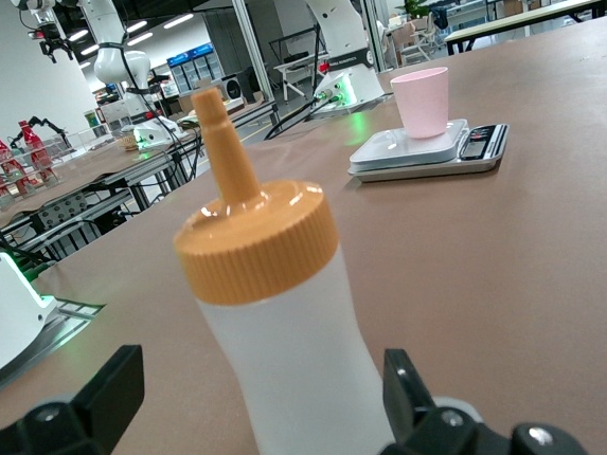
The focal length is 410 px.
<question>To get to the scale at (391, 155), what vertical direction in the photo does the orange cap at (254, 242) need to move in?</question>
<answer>Up</answer>
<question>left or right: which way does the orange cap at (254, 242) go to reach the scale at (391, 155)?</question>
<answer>Right</answer>
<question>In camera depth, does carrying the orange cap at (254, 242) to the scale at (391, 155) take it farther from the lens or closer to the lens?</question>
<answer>Farther</answer>
